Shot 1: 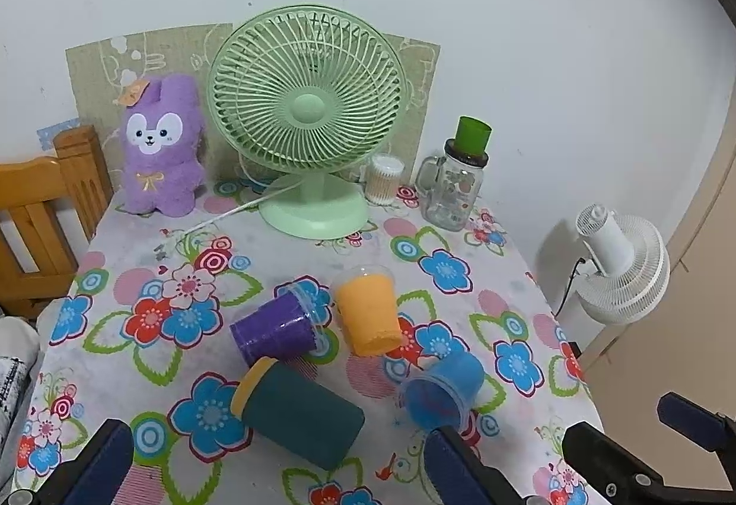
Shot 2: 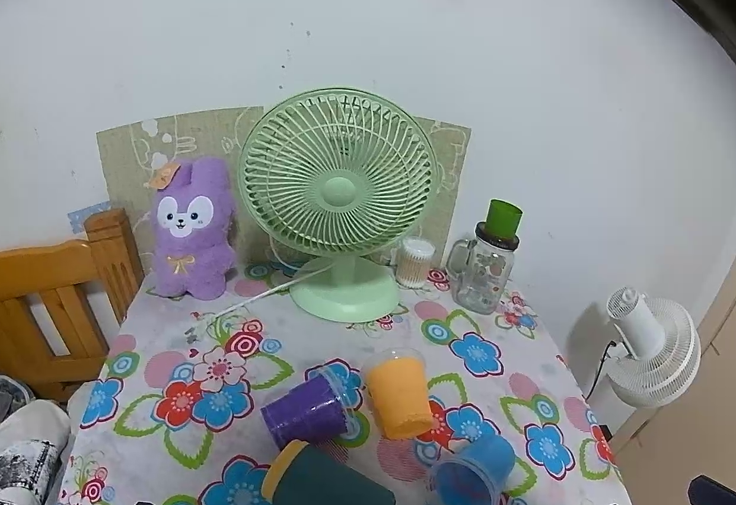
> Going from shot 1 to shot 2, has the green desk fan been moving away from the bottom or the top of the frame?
the top
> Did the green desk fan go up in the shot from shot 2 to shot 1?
yes
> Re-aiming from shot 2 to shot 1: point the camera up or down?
down
